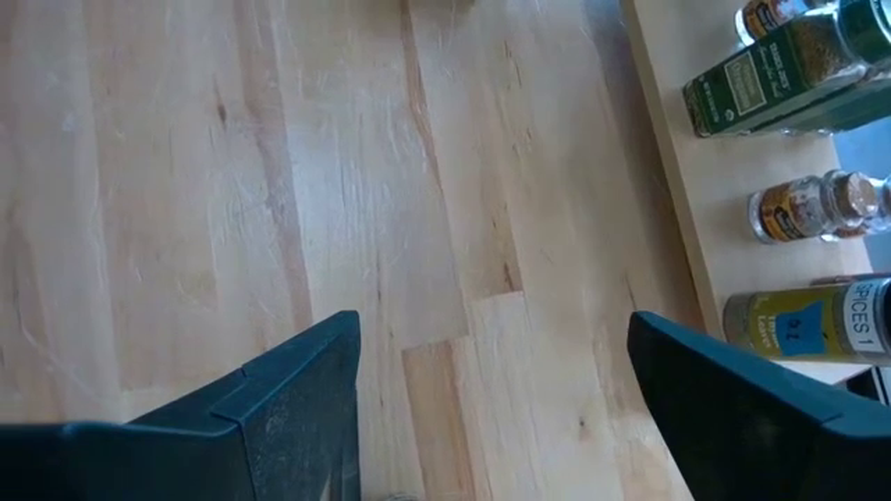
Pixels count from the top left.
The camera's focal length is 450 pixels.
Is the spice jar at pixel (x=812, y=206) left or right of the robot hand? right
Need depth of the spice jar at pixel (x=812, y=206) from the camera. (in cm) 28.9
